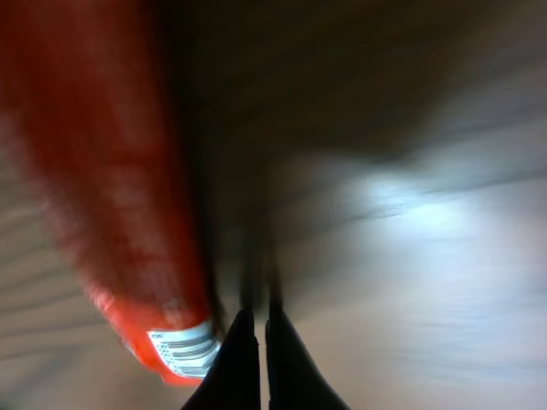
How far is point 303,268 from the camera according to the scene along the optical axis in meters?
0.08

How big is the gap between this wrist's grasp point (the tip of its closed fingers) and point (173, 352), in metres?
0.02

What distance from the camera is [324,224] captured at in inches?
2.95

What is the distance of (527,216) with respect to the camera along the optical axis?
0.07 m

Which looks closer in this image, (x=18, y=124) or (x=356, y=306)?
(x=18, y=124)

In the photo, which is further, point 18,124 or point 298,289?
point 298,289

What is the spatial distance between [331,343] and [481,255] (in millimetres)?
45

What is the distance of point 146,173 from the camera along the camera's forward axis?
0.07m

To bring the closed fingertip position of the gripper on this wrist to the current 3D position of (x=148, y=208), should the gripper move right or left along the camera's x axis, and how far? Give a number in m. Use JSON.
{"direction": "left", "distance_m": 0.019}

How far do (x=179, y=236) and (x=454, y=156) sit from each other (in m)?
0.05

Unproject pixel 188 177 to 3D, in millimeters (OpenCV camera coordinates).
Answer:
(-16, -5, 69)

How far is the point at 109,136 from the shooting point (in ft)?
0.20

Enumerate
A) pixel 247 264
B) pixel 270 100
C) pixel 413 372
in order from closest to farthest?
pixel 270 100, pixel 247 264, pixel 413 372

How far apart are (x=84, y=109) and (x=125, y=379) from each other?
10.7cm

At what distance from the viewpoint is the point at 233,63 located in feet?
0.19

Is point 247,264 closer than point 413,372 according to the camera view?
Yes

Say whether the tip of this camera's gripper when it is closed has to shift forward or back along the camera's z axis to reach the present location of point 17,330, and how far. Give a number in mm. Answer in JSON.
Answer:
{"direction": "forward", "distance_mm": 21}

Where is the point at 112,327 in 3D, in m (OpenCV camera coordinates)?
(-0.048, 0.037, 0.108)

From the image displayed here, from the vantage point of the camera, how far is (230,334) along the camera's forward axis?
78mm

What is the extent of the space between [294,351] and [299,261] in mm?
19

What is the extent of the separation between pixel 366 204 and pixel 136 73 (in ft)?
0.15

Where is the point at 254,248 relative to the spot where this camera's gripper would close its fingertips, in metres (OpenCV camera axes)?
(0.001, -0.025, -0.014)

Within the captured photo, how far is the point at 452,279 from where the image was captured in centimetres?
8.1

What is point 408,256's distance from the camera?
7.8cm

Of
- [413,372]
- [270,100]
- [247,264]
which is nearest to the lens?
[270,100]

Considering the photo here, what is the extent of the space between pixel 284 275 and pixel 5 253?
0.07 m

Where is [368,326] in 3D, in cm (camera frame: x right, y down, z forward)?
(2.4, 3.1, 9.4)
